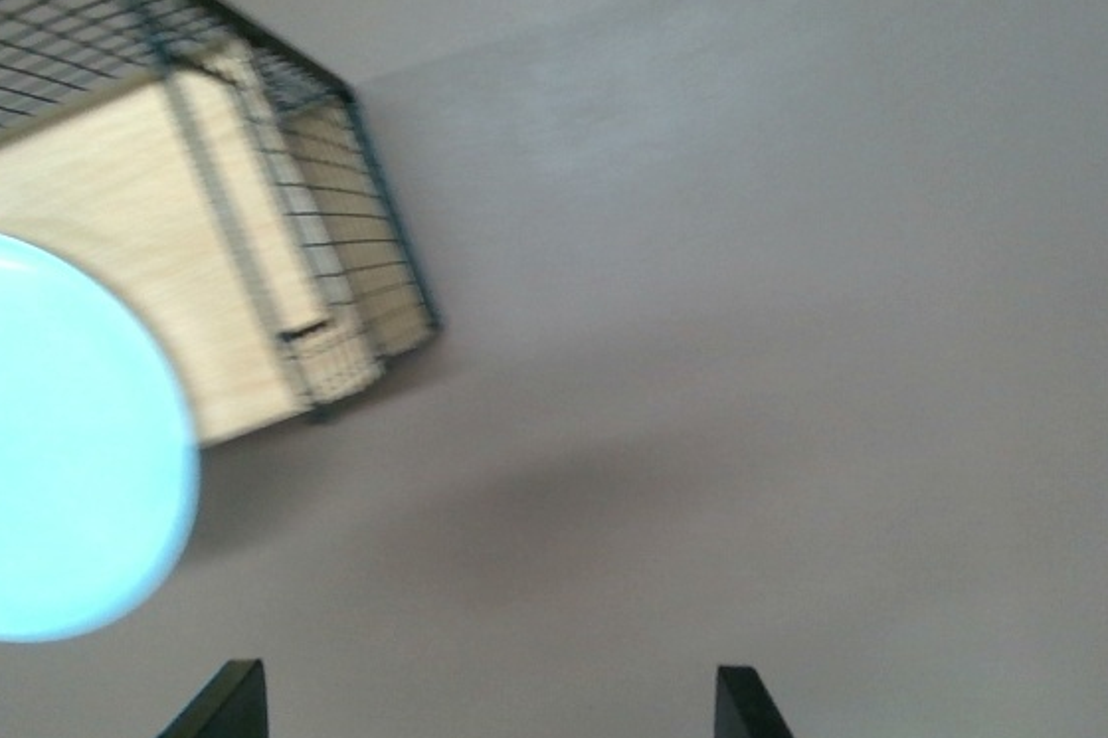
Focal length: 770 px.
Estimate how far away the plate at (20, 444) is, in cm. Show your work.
True size ≈ 17.9 cm
Opposite edges: (55, 256), (55, 640)
Size in the image = 640 − 256 = 384 px
Depth = focal length × true size ÷ size in the image = 770 × 17.9 ÷ 384 = 35.9 cm
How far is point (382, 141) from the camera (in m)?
0.465
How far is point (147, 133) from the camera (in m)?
0.312
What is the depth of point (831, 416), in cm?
49.5
